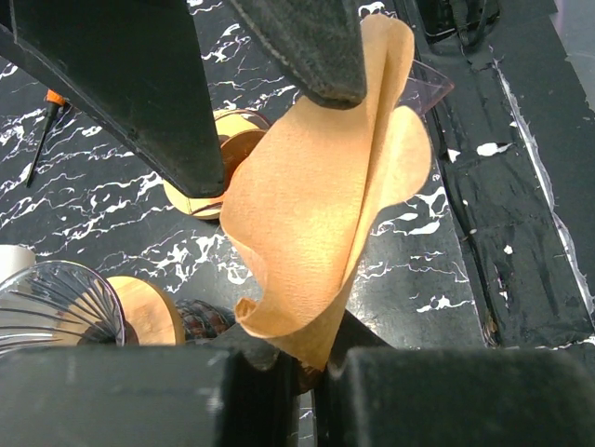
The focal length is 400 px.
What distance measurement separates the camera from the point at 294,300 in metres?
0.074

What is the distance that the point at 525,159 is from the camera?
329 mm

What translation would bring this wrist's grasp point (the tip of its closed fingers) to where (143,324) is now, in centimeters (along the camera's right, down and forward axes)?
(-11.1, 5.2, 13.6)

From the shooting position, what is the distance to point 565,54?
0.343 metres

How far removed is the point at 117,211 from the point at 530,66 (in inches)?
17.97

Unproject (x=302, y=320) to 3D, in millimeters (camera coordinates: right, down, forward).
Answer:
(1, 18, 75)

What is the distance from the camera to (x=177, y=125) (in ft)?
0.391

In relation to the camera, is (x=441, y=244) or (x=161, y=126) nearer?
(x=161, y=126)

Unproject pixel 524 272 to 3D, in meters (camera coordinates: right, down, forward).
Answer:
(0.176, 0.038, 0.303)

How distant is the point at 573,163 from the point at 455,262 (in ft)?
0.401

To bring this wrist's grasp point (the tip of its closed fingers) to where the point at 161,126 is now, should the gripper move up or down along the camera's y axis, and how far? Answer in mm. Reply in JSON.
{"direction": "up", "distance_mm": 47}

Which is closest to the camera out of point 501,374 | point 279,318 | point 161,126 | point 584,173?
point 501,374

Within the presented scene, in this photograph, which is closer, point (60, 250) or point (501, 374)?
point (501, 374)

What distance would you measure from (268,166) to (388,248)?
0.932 ft

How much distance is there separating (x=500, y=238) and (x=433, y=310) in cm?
7.9

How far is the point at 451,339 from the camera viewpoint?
0.306 metres

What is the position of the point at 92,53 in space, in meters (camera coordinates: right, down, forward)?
(-0.053, -0.044, 0.106)

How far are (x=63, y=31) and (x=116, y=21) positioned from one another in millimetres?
13

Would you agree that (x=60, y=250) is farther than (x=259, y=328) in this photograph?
Yes

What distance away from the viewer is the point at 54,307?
0.886 feet

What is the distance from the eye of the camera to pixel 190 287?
40.9 cm

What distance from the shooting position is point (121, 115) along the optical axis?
111 millimetres

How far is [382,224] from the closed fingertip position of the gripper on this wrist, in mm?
219

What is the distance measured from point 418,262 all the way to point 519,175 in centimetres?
11.0

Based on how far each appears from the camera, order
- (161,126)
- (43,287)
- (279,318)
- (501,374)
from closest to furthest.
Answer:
(501,374), (279,318), (161,126), (43,287)

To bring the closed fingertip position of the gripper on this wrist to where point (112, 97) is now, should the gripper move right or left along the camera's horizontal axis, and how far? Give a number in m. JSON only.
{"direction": "left", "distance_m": 0.053}

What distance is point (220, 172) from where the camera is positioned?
12.6 cm
